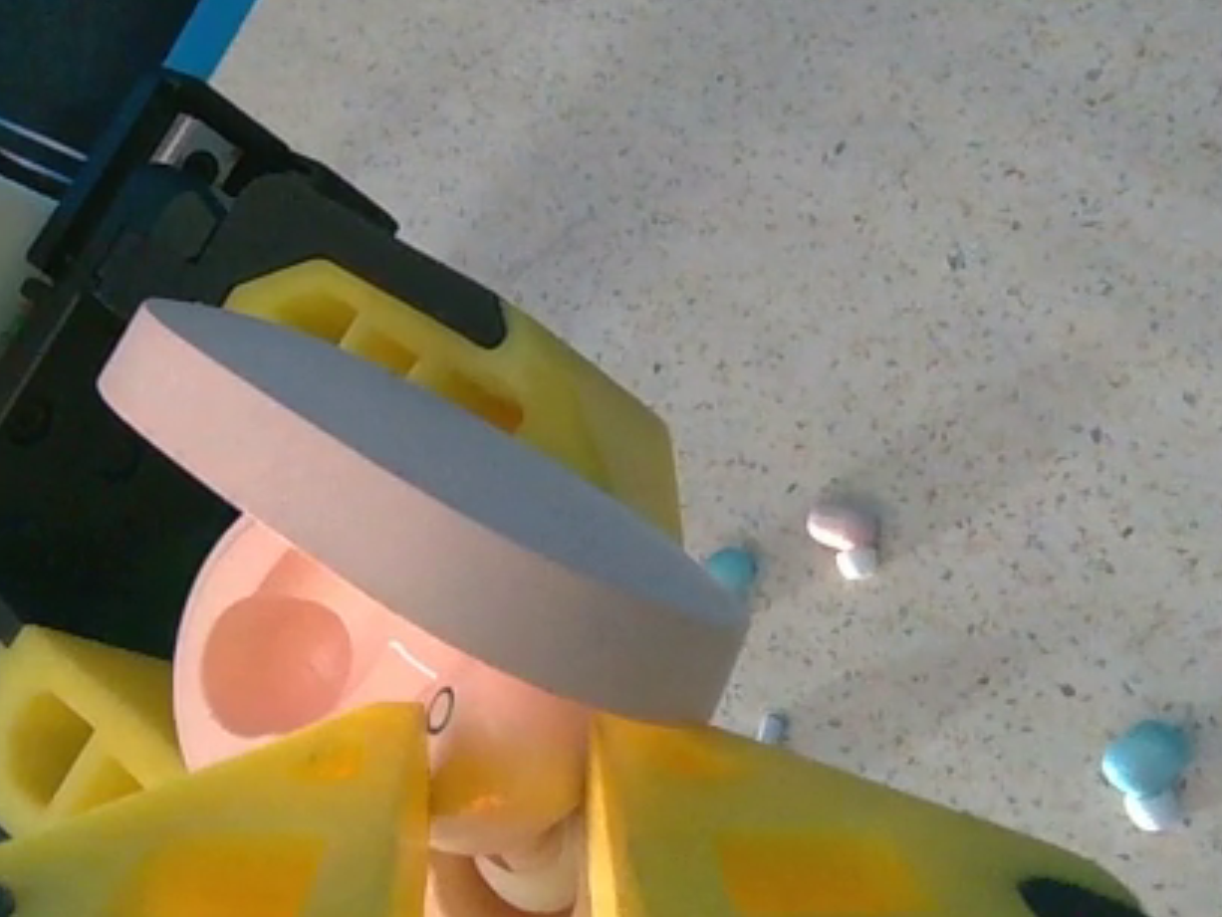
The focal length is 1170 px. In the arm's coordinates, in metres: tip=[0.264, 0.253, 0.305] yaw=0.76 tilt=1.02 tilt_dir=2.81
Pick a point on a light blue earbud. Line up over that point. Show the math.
Light blue earbud: pixel (1145, 754)
Where the gripper would land: (533, 761)
Error right in the image ≈ -0.002 m
Error up in the image ≈ 0.008 m
Image right, in the arm's axes = (cos(yaw), sin(yaw)) = (cos(0.76), sin(0.76)) = (0.725, 0.689)
Image up, in the arm's axes = (-sin(yaw), cos(yaw)) = (-0.689, 0.725)
Move = error right × image right + error up × image up = -0.002 × (0.725, 0.689) + 0.008 × (-0.689, 0.725) = (-0.007, 0.004) m
Goal = tip + move = (0.264, 0.253) + (-0.007, 0.004) = (0.257, 0.257) m
Distance to move = √((-0.007)² + 0.004²) = 0.008 m
Lined up already (within 0.02 m)? 0.008 < 0.02, so yes
